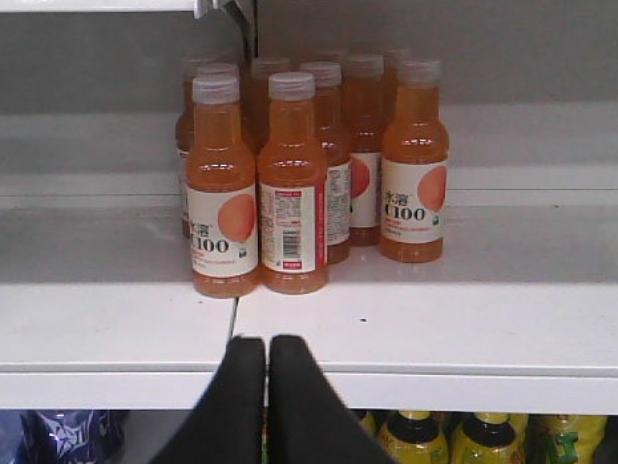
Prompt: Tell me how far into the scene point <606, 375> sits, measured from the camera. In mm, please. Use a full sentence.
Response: In camera coordinates, point <606, 375> has a depth of 509 mm.

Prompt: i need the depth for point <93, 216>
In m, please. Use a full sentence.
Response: Point <93, 216> has a depth from the camera of 0.787 m.

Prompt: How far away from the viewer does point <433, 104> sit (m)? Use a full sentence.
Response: From the lens, point <433, 104> is about 0.627 m away.

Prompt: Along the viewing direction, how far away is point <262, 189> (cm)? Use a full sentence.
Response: The range from the camera to point <262, 189> is 57.8 cm.

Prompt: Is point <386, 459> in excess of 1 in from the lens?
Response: Yes.

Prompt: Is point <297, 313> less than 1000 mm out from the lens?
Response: Yes.

